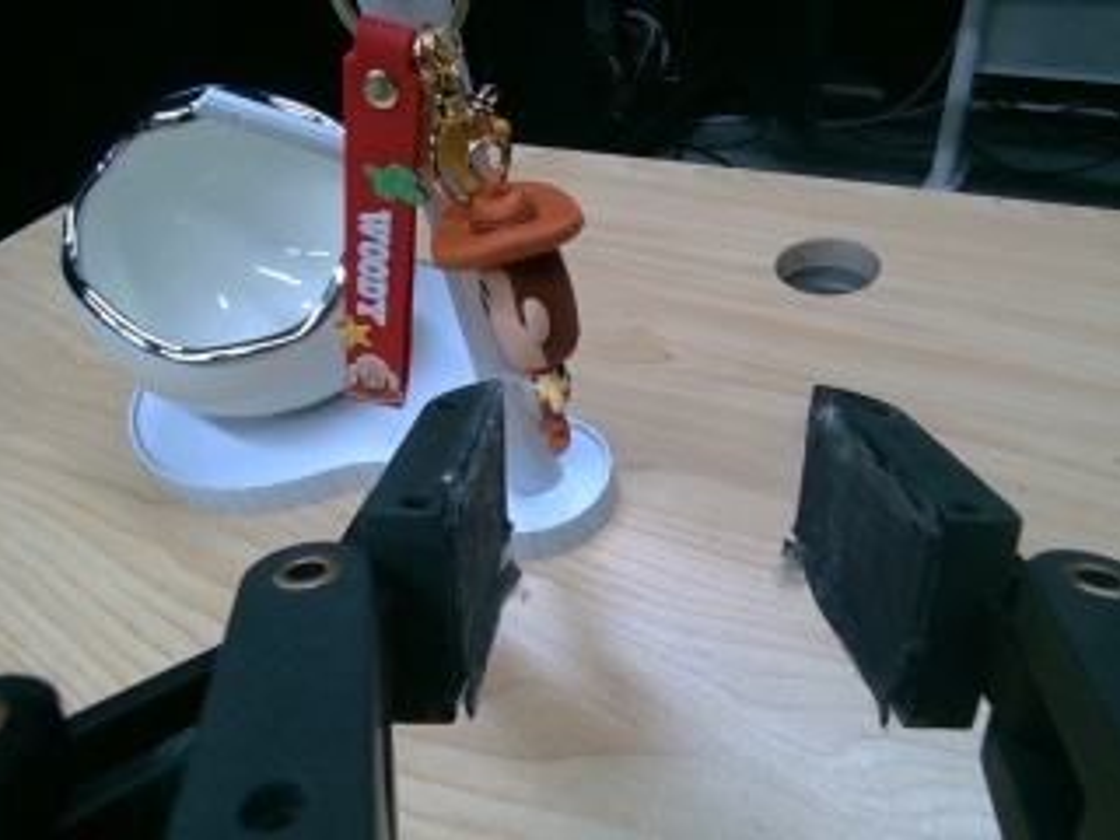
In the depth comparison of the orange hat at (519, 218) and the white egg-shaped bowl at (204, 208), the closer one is the orange hat.
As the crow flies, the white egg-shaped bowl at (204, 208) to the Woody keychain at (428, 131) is 0.211 m.
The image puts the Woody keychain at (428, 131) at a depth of 0.171 m.
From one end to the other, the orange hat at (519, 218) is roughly 0.034 m.
